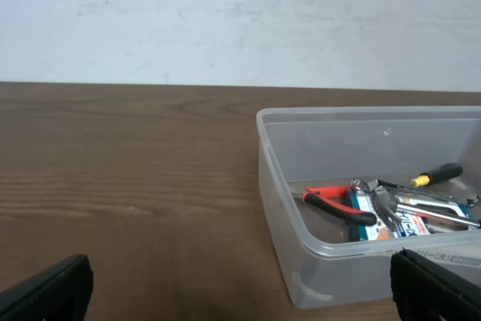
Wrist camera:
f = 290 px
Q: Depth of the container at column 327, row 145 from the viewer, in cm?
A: 35.2
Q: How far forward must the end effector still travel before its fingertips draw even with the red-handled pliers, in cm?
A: 22.7
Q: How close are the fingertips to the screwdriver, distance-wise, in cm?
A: 39.4
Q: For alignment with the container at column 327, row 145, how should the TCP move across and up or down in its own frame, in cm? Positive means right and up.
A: (9.2, -6.4)
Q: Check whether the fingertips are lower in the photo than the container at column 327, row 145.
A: yes
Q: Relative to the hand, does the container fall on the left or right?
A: right
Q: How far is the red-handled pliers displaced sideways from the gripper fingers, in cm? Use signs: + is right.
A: 7.9
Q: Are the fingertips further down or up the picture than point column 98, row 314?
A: up
